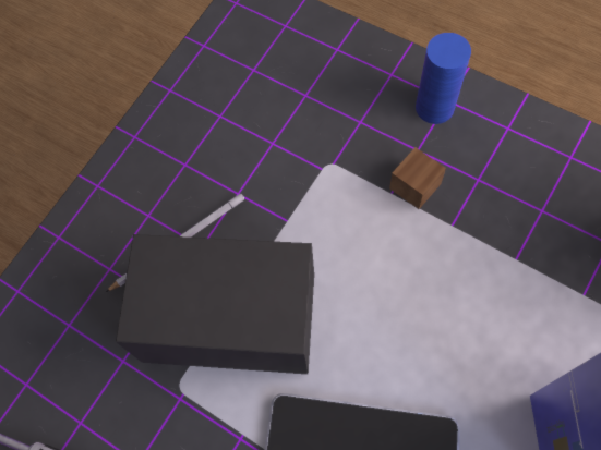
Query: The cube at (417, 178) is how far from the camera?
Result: 24.0 inches
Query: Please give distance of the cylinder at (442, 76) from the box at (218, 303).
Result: 10.2 inches
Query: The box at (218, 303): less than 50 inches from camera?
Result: yes
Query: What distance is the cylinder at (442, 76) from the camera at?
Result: 23.3 inches
